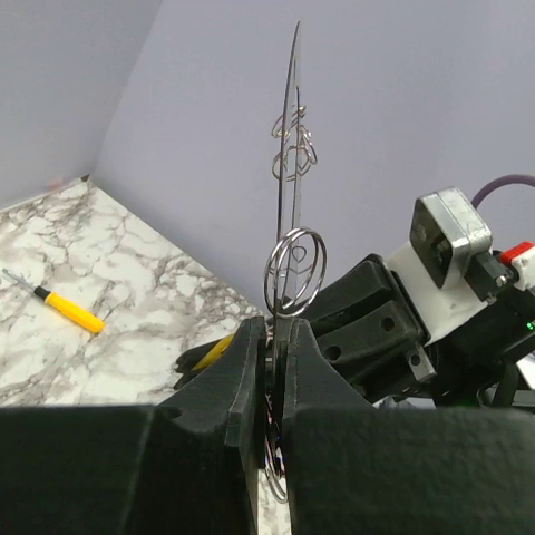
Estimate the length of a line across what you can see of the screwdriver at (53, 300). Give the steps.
Real size: about 15.3 cm
Edges: (2, 269), (102, 329)
Size in pixels = sqrt((102 - 2)^2 + (329 - 269)^2) = 117 px
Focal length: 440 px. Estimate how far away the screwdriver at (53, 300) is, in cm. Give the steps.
Distance = focal length * real size / size in pixels = 440 * 15.3 / 117 = 57.5 cm
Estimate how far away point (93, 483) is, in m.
0.030
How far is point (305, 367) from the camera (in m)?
0.097
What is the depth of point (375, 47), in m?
0.628
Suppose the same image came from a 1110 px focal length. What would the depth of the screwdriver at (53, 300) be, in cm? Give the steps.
Distance = focal length * real size / size in pixels = 1110 * 15.3 / 117 = 145.2 cm
